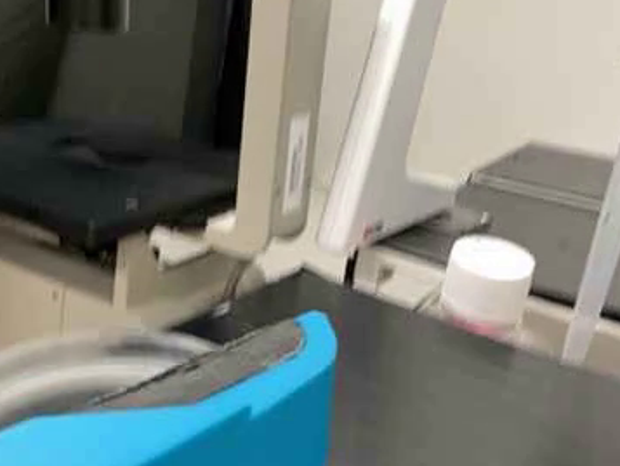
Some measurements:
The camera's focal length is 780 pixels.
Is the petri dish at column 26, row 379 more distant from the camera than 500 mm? nope
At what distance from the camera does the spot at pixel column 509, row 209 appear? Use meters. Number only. 0.535
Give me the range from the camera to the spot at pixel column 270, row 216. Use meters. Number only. 0.362
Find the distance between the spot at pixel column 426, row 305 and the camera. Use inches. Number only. 15.3
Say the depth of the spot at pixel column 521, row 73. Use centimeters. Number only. 104.5
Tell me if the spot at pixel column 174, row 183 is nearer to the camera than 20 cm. nope
